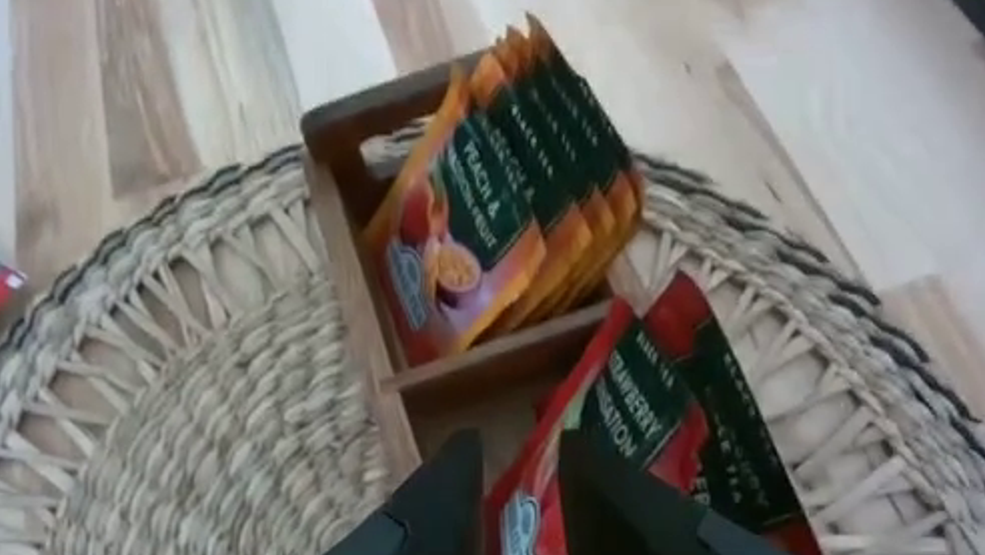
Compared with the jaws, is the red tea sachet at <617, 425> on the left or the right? Right.
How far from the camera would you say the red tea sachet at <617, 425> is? 14.1 cm.
